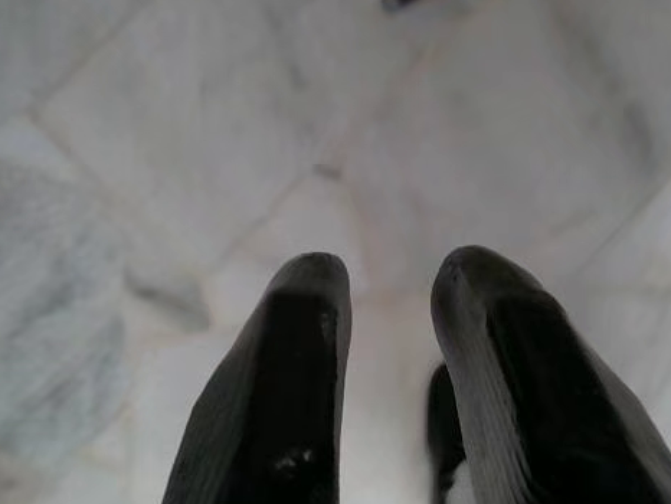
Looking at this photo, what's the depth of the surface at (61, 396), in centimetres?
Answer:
72.7 centimetres
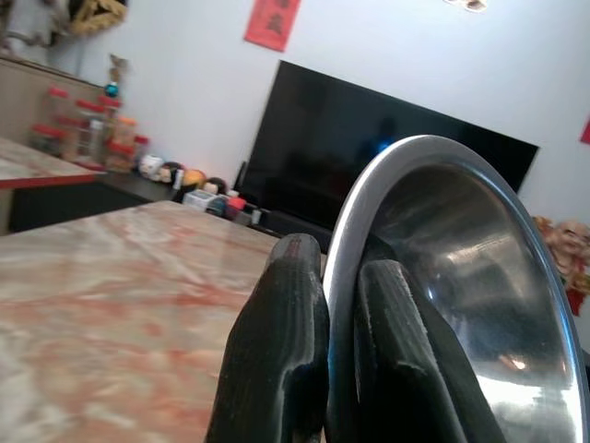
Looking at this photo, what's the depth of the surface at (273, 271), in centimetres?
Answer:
7.3 centimetres
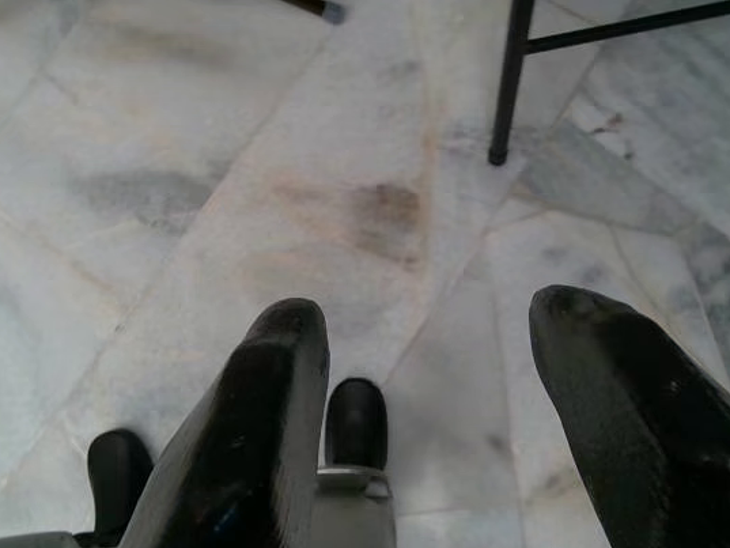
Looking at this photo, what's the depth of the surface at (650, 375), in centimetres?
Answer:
6.6 centimetres
